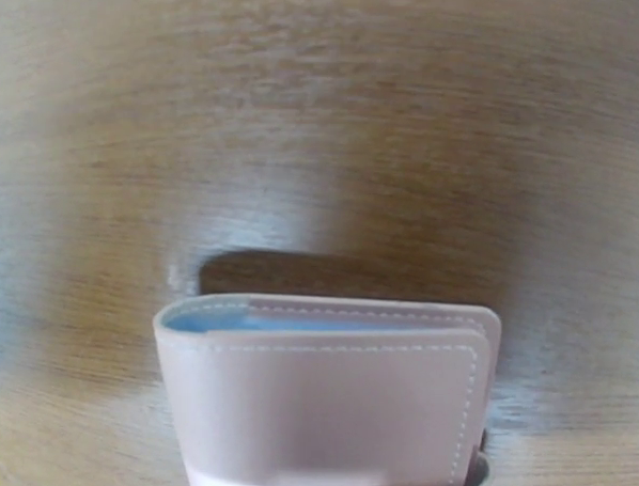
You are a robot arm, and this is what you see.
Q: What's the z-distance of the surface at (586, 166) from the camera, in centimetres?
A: 8.4 centimetres
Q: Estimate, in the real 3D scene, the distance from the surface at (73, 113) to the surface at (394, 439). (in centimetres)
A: 11.4 centimetres
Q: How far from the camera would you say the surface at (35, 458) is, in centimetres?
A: 14.7 centimetres
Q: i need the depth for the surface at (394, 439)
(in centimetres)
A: 8.9 centimetres
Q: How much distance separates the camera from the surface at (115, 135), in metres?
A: 0.102 metres
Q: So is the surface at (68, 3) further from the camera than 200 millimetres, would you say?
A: nope
